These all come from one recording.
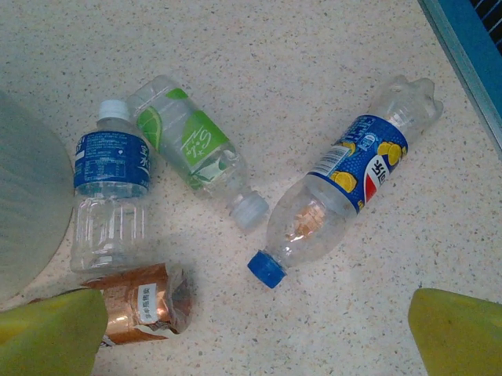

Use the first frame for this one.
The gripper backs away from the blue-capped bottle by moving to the left.
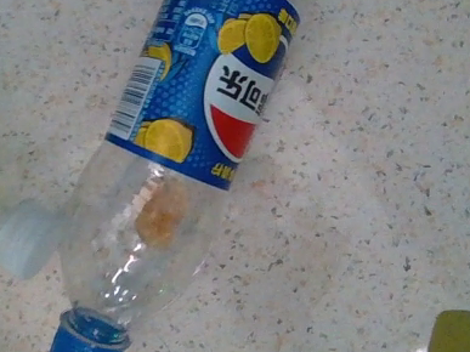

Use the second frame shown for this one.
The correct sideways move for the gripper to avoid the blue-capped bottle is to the right.
